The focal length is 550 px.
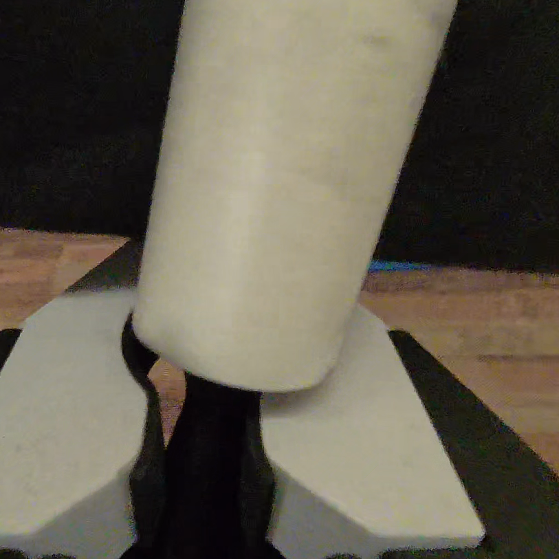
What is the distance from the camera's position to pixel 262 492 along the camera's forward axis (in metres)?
0.075

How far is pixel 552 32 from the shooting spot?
0.109m

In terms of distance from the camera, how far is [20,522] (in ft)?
0.198

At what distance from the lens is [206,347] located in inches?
2.75

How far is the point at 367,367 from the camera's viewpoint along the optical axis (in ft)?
0.292

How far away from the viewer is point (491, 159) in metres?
0.128

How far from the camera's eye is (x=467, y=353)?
5.530 ft

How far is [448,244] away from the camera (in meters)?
0.147

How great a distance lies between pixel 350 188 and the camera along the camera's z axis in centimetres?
6.6
